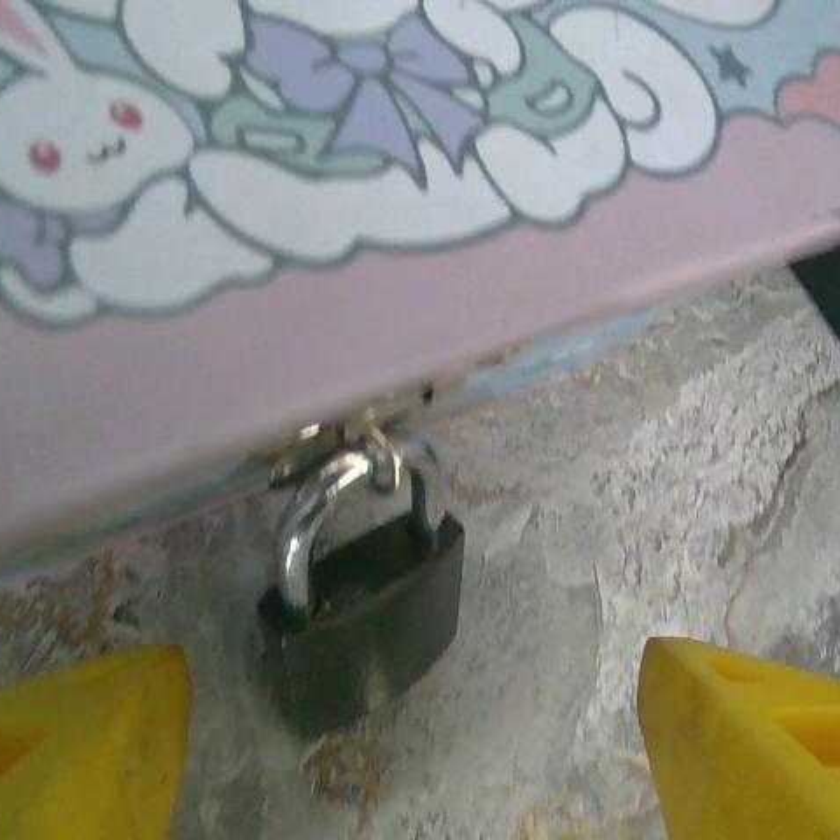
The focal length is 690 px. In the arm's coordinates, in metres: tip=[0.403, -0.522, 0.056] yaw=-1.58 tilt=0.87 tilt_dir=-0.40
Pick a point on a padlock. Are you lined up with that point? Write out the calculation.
Padlock: pixel (356, 622)
Going straight down, the gripper lands at: (380, 677)
Offset right in the image ≈ -0.006 m
Offset up in the image ≈ 0.008 m
Image right, in the arm's axes = (cos(yaw), sin(yaw)) = (cos(-1.58), sin(-1.58)) = (-0.009, -1.000)
Image up, in the arm's axes = (-sin(yaw), cos(yaw)) = (1.000, -0.009)
Move = offset right * image right + offset up * image up = -0.006 * (-0.009, -1.000) + 0.008 * (1.000, -0.009) = (0.008, 0.006) m
Target = tip + move = (0.403, -0.522) + (0.008, 0.006) = (0.411, -0.516) m
Length of the move = sqrt(0.008^2 + 0.006^2) = 0.010 m
Lined up (within 0.02 m)? 0.010 < 0.02, so yes
